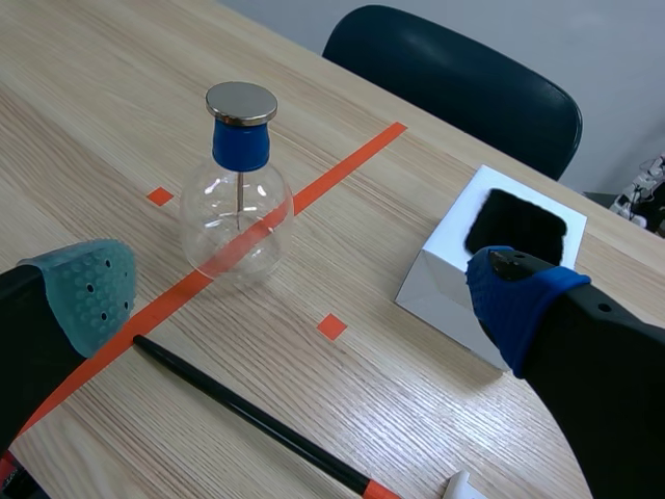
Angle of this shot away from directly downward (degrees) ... 40°
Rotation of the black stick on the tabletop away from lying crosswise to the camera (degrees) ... 30°
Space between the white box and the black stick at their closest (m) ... 0.145 metres
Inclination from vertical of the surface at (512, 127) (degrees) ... 37°
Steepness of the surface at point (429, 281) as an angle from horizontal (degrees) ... 89°
